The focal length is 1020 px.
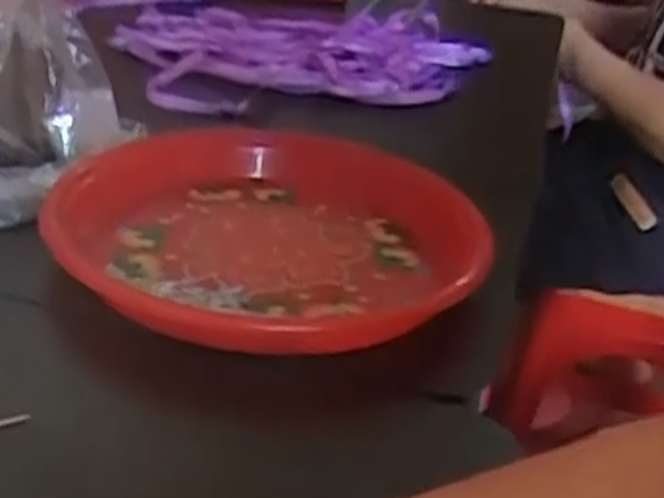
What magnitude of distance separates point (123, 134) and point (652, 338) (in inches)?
32.61

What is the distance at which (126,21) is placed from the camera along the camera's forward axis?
878mm

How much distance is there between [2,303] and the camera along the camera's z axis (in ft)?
1.697

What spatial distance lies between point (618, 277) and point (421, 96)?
1.500 feet

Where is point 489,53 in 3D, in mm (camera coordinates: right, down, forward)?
(143, -179, 953)

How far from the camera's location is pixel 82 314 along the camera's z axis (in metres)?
0.499

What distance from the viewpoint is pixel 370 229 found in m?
0.607

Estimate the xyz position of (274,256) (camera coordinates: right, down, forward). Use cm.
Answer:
(-3.1, 0.4, 55.7)

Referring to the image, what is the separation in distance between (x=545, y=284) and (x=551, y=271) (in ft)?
0.063

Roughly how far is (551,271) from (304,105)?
45.7 centimetres

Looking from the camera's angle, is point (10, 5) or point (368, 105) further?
point (368, 105)

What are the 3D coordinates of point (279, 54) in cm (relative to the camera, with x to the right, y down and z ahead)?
(-4.3, -15.9, 83.7)

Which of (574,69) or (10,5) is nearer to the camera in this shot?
(10,5)

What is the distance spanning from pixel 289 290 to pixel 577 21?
855 mm

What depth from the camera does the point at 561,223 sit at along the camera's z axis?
1.174m

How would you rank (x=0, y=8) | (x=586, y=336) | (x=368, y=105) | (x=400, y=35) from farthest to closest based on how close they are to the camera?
(x=586, y=336) → (x=400, y=35) → (x=368, y=105) → (x=0, y=8)

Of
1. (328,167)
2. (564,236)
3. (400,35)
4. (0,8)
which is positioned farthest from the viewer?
(564,236)

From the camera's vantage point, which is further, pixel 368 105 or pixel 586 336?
pixel 586 336

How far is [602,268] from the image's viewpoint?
3.840 feet

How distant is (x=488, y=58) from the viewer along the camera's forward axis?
954mm

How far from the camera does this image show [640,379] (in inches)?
64.61

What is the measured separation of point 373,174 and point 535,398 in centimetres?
78.0

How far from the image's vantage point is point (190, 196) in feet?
2.061
